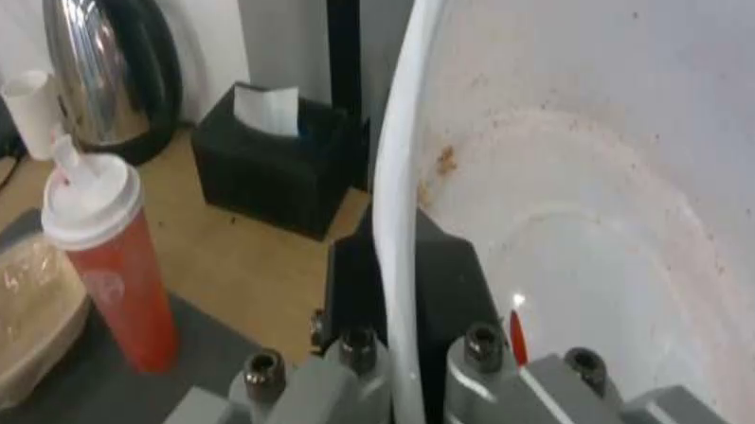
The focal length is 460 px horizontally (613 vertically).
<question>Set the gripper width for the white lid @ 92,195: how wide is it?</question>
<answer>~87 millimetres</answer>
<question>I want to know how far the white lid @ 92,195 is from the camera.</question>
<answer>~420 millimetres</answer>
